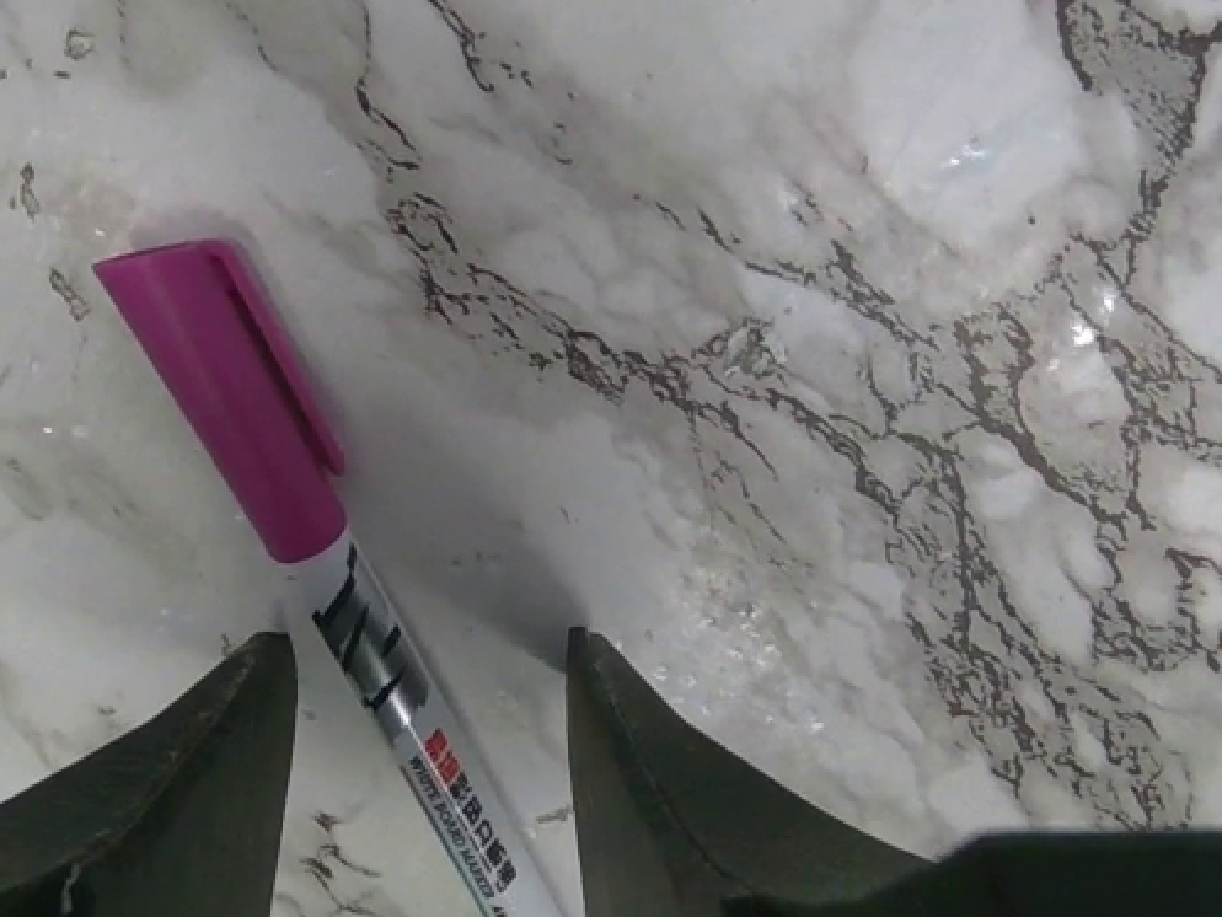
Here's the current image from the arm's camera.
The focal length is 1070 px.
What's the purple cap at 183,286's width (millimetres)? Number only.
15
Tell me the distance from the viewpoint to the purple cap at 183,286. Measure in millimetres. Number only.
118
